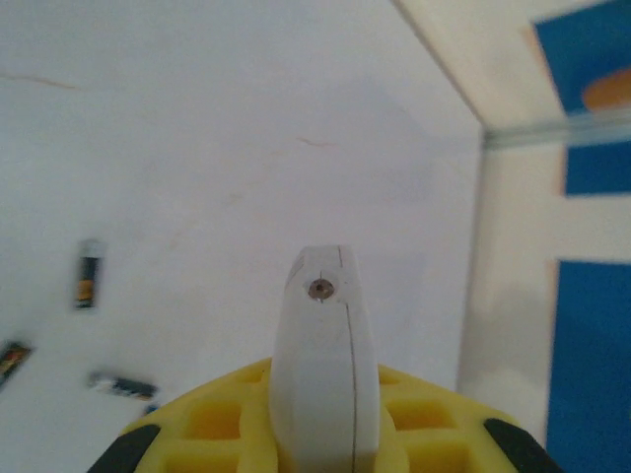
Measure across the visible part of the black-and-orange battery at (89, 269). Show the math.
Real size ≈ 4.0 cm
Edge pixels: (84, 309), (94, 238)
Size in pixels = sqrt((94 - 84)^2 + (309 - 238)^2) = 72 px
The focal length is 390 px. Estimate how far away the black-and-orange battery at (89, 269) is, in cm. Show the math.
Depth = focal length * real size / size in pixels = 390 * 4.0 / 72 = 21.7 cm
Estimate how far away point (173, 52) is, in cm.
26.1
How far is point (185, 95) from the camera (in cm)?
26.9
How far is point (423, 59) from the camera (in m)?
0.54
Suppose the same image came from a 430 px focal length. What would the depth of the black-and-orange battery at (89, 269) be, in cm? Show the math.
Depth = focal length * real size / size in pixels = 430 * 4.0 / 72 = 23.9 cm
